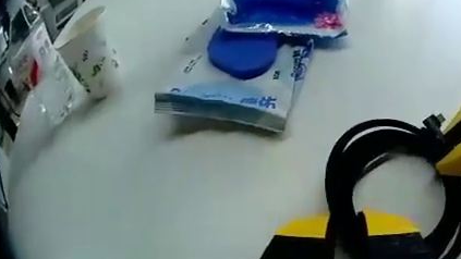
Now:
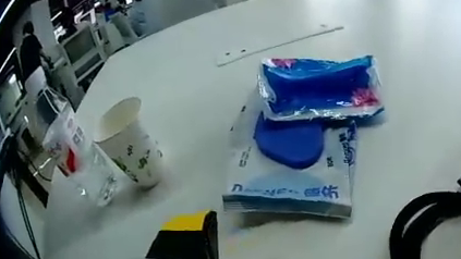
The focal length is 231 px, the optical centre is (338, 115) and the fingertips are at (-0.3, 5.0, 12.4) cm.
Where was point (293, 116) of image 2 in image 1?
[249, 29]
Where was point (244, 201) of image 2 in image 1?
[175, 102]
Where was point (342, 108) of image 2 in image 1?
[302, 27]
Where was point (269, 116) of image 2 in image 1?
[225, 27]
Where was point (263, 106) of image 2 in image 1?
[222, 19]
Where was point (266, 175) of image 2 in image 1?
[208, 83]
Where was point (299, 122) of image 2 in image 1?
[254, 35]
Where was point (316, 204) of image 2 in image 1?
[248, 110]
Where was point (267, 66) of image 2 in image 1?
out of view
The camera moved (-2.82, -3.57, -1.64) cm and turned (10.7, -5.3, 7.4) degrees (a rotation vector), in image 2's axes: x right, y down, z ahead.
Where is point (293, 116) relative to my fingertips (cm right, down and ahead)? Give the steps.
In image 1: (249, 29)
Lens distortion: too large to triangulate
Estimated depth ≈ 24.0 cm
Right of the camera = (x − centre x) × depth / focal length = (293 − 338) × 24.0 / 231 = -4.7 cm
Down from the camera = (y − centre y) × depth / focal length = (116 − 115) × 24.0 / 231 = 0.1 cm
Offset = (right, down, depth) − fingertips = (-4.7, 0.1, 24.0) − (-0.3, 5.0, 12.4) = (-4.4, -4.9, 11.6) cm
If I closed now, would that point be between the fingertips? no
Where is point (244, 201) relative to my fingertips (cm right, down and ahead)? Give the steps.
In image 1: (175, 102)
Lens distortion: too large to triangulate
Estimated depth ≈ 15.8 cm
Right of the camera ≈ -7.2 cm
Down from the camera ≈ 6.6 cm
Offset = (right, down, depth) − fingertips = (-7.2, 6.6, 15.8) − (-0.3, 5.0, 12.4) = (-6.9, 1.6, 3.4) cm
If I closed now, would that point be between the fingertips? no
